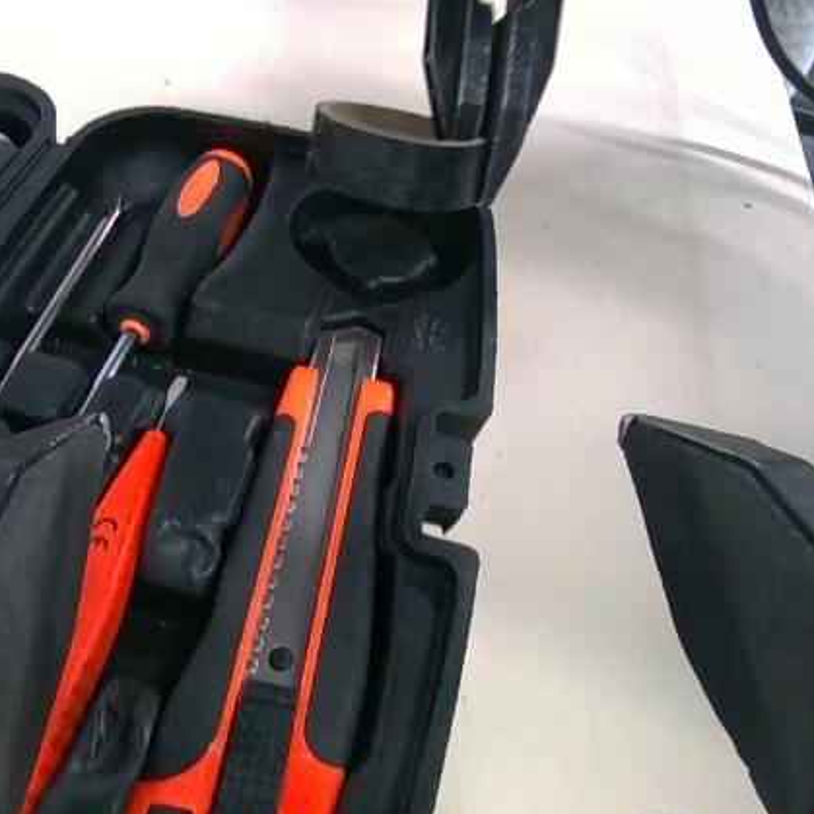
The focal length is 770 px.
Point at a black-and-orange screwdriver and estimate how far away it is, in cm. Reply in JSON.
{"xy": [255, 735], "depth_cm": 14.0}
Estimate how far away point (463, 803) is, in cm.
15.5
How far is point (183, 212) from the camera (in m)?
0.230
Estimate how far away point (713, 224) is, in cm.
28.3
